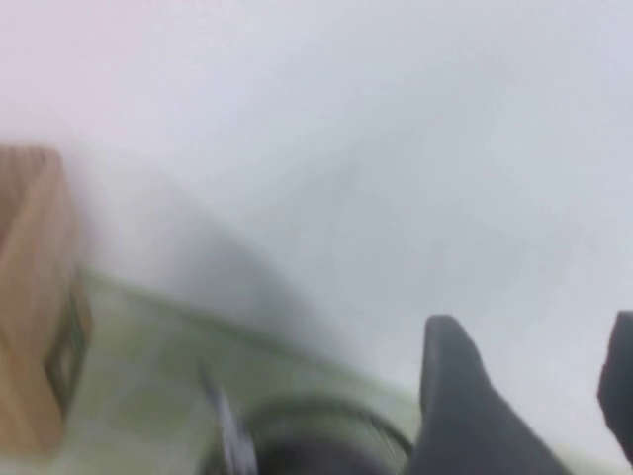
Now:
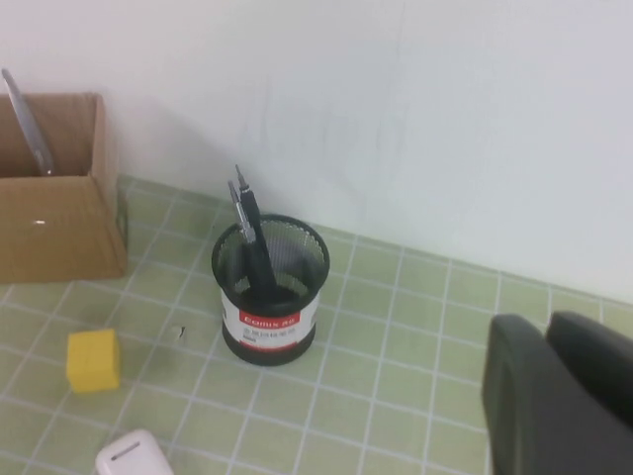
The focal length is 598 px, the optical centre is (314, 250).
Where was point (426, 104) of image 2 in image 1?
[596, 151]
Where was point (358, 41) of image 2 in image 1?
[498, 38]
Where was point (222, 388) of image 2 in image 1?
out of view
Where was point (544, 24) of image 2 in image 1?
out of view
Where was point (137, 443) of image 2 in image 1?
out of view
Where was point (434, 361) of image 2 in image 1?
out of view
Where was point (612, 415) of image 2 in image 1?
on the gripper
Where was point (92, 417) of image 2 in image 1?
out of view
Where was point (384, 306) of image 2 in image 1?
hidden
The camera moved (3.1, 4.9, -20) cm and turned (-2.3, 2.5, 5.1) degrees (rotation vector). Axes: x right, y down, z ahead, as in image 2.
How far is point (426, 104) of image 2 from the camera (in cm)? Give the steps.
Match in image 1: (596, 151)
Lens distortion: small
Without the rotation = (596, 151) rotated by (2.3, -2.5, -5.1) degrees = (556, 105)
Disparity in x = 556 − 426 = 130 px
Pixels from centre = 556 − 314 = 242 px
Depth = (focal length × move right − pixels from centre × move ahead) ÷ disparity = (598 × 3.1 − 242 × (-20)) ÷ 130 = (1853.8 − (-4840)) ÷ 130 = 6693.8 ÷ 130 = 51.5 cm
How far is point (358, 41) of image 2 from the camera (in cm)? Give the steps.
Match in image 1: (498, 38)
Lens distortion: small
Without the rotation = (498, 38) rotated by (2.3, -2.5, -5.1) degrees = (452, -1)
Disparity in x = 452 − 358 = 94 px
Pixels from centre = 452 − 314 = 138 px
Depth = (focal length × move right − pixels from centre × move ahead) ÷ disparity = (598 × 3.1 − 138 × (-20)) ÷ 94 = (1853.8 − (-2760)) ÷ 94 = 4613.8 ÷ 94 = 49.1 cm
